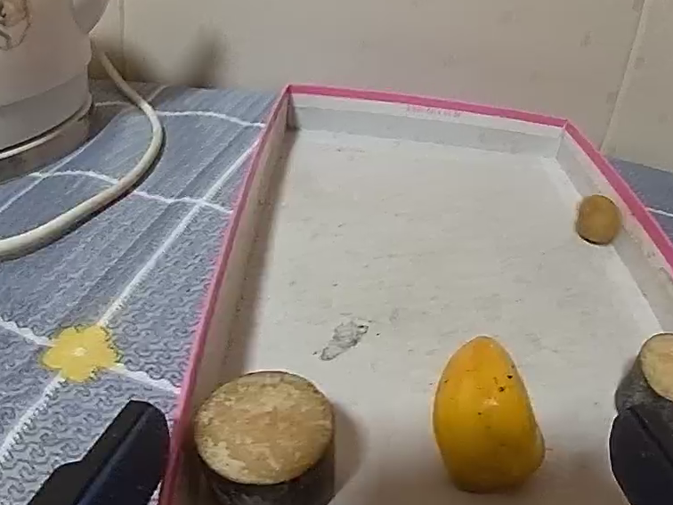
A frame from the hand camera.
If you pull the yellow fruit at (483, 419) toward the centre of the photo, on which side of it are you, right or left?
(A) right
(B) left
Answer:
B
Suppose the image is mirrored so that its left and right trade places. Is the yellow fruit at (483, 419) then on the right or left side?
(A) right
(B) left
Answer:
B
